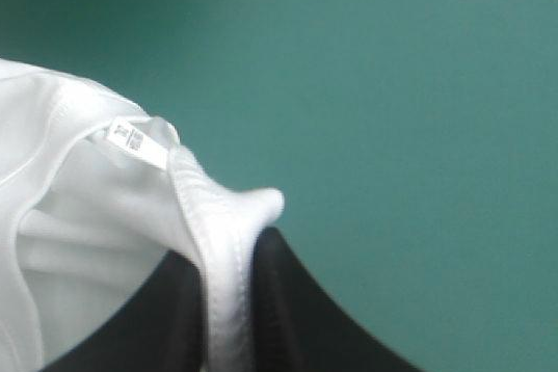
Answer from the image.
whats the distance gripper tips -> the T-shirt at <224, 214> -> 2.0 cm
